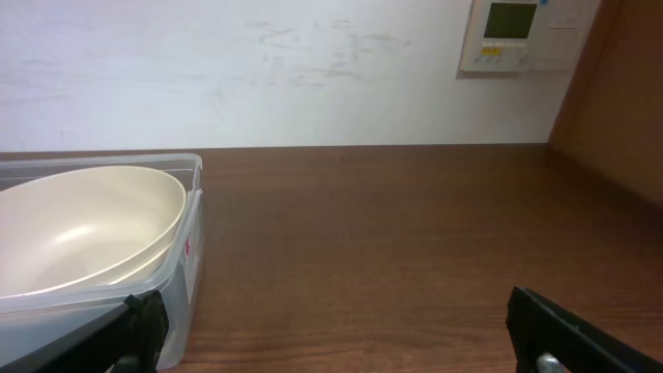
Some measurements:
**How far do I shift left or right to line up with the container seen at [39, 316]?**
About 0.158 metres left.

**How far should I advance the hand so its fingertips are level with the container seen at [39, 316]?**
About 0.063 metres.

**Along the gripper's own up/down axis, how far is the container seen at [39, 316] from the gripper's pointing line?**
Shift 0.070 metres down to line up.

